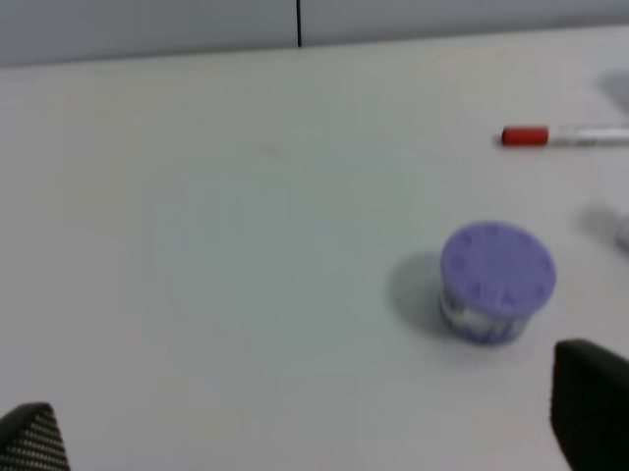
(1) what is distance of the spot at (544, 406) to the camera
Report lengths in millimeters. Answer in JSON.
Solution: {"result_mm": 386}
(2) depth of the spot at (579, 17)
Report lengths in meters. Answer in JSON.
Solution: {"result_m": 0.71}
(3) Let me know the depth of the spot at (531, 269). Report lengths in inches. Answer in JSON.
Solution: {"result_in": 15}
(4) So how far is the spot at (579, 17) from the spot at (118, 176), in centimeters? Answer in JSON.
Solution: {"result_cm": 55}
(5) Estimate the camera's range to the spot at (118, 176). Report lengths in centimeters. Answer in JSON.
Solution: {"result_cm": 52}
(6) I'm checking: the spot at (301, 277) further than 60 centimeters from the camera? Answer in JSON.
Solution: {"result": false}
